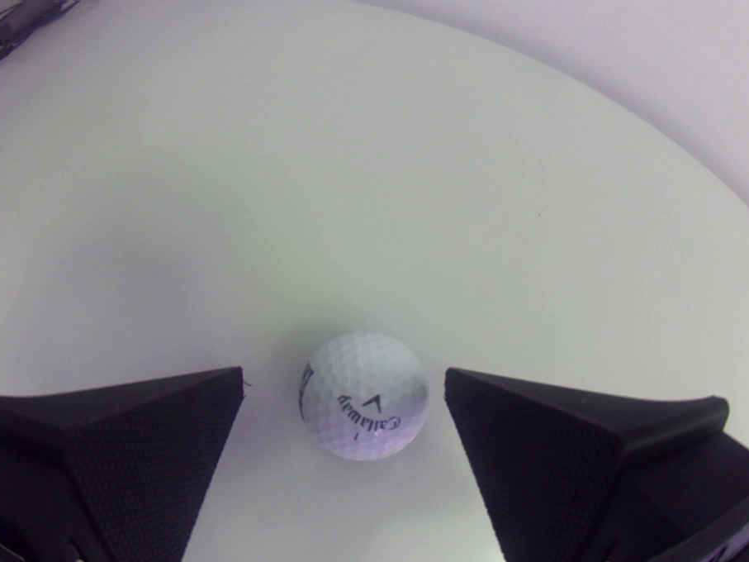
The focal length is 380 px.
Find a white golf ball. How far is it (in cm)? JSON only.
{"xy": [365, 397], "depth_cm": 9.8}
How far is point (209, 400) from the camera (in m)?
0.088
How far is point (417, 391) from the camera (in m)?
0.103
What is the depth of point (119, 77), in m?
0.255
